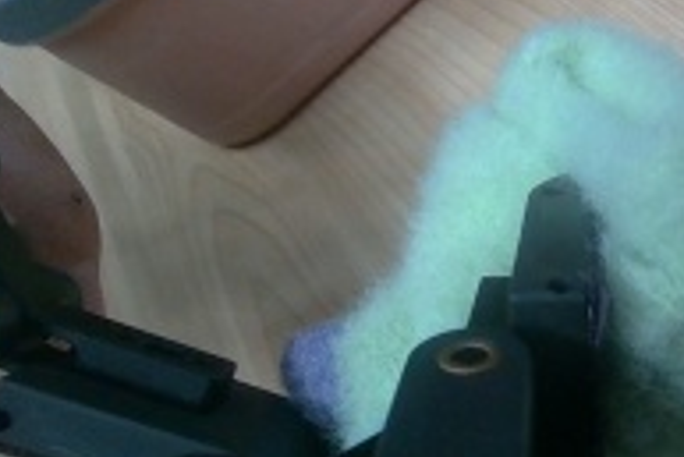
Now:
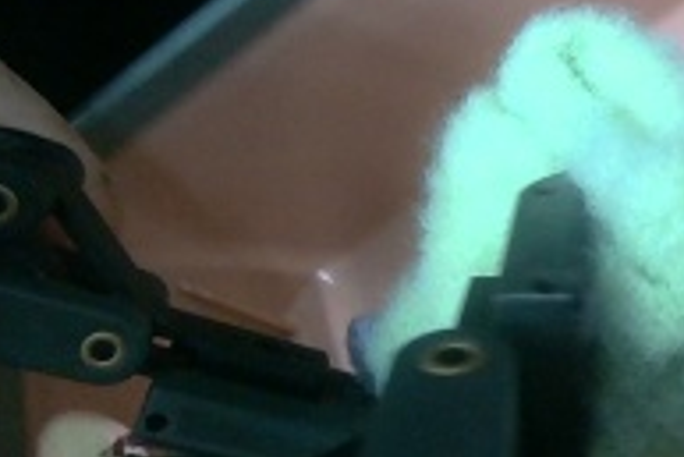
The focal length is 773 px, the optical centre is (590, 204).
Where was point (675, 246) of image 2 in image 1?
moved
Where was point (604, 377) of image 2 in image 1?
moved
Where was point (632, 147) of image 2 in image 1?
moved
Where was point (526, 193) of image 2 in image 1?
moved
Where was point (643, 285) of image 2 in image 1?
moved
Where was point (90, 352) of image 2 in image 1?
on the gripper
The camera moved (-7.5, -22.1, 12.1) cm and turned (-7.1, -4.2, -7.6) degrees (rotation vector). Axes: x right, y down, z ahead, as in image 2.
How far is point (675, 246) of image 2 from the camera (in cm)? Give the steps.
Same point in image 1: it moved, so can't triangulate
Estimated depth ≈ 8.3 cm
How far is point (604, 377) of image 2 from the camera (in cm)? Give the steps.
Same point in image 1: it moved, so can't triangulate
Estimated depth ≈ 8.2 cm
